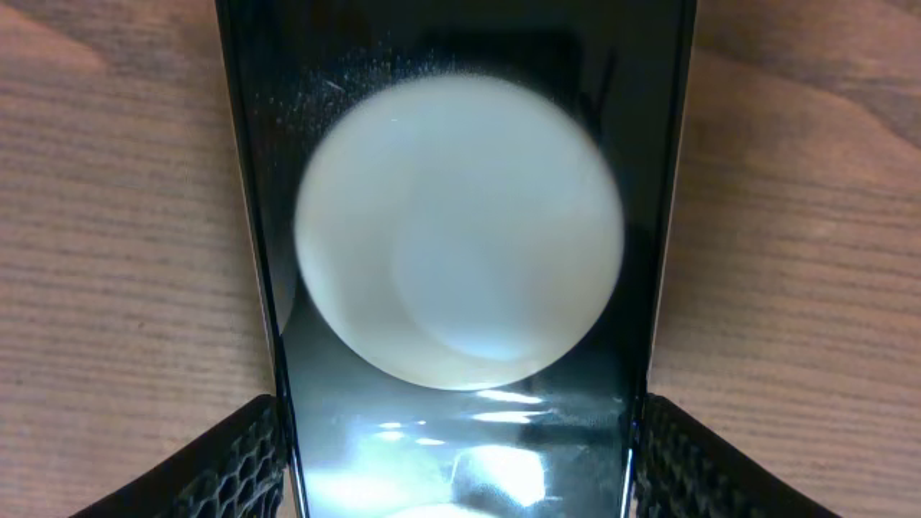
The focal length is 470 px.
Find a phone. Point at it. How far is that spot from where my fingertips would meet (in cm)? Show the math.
Where the fingertips would meet: at (459, 424), depth ≈ 9.5 cm
Phone: at (397, 446), depth ≈ 10.0 cm
Forward = object depth - fingertip depth = 10.0 - 9.5 = 0.5 cm
Right of the fingertips ≈ -1.3 cm
Down from the fingertips ≈ 0.6 cm
Distance = sqrt(forward^2 + right^2 + down^2) = sqrt(0.5^2 + (-1.3)^2 + 0.6^2) = 1.5 cm
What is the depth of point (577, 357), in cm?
9.3
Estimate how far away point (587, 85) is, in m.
0.08
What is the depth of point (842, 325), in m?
0.10
